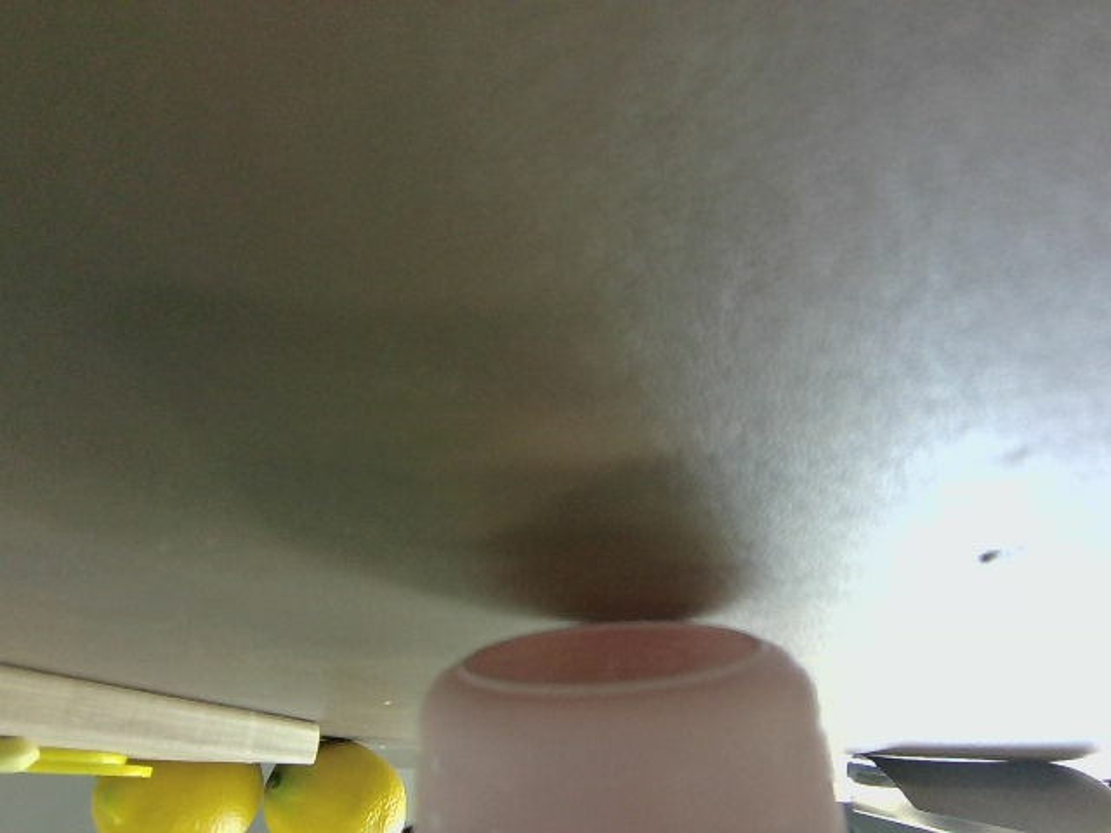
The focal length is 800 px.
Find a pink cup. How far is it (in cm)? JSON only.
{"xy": [646, 728], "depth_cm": 9.4}
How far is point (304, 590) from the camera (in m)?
0.129
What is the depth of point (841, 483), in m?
0.080
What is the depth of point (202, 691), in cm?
26.3
